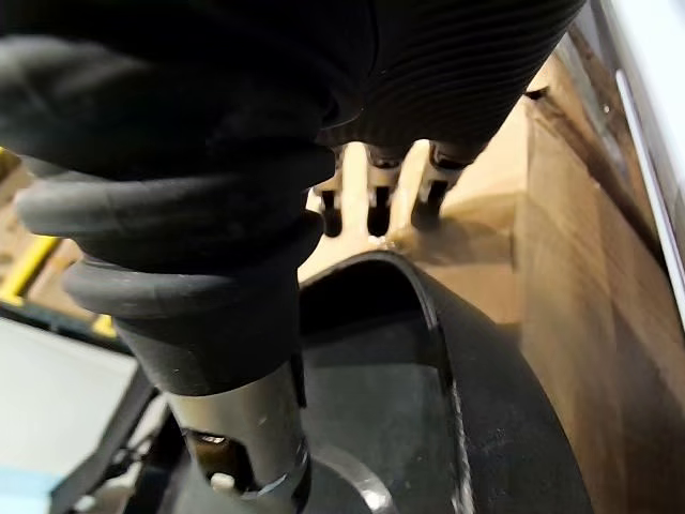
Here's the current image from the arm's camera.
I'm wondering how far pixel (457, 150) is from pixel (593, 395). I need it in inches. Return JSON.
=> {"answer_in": 3.8}
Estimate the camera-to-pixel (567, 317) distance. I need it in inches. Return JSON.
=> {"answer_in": 5.0}
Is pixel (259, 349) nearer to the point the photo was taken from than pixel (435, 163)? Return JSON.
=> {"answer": true}
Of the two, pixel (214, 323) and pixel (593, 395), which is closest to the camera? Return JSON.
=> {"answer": "pixel (214, 323)"}
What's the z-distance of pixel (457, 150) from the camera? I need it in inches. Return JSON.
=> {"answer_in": 4.4}
